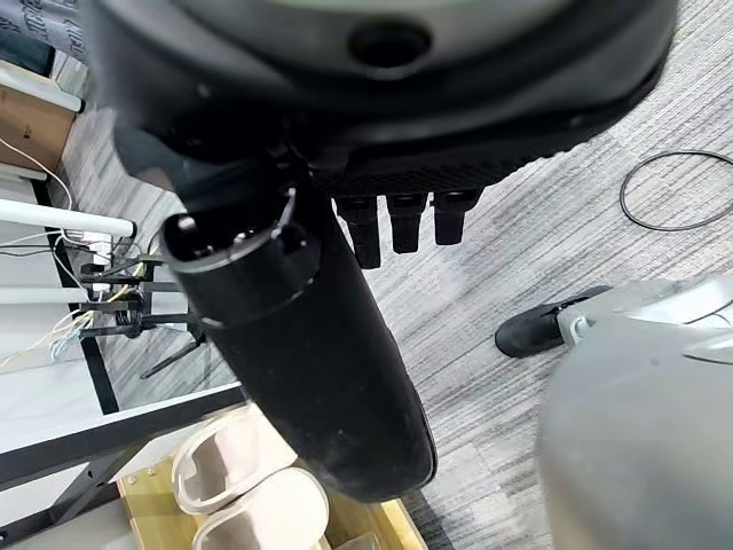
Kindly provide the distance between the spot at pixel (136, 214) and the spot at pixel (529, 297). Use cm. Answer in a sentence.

The direct distance between the spot at pixel (136, 214) and the spot at pixel (529, 297) works out to 112.7 cm.

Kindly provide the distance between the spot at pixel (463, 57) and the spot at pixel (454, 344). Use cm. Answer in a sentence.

The direct distance between the spot at pixel (463, 57) and the spot at pixel (454, 344) works out to 63.1 cm.

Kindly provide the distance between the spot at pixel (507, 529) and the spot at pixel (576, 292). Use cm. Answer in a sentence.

The direct distance between the spot at pixel (507, 529) and the spot at pixel (576, 292) works out to 42.3 cm.

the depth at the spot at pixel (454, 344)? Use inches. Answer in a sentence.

The spot at pixel (454, 344) has a depth from the camera of 25.2 in.

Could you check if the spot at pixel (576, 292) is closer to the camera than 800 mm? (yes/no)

Yes

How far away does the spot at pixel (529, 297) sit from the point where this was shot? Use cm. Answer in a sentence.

The estimated depth of the spot at pixel (529, 297) from the camera is 58.2 cm.

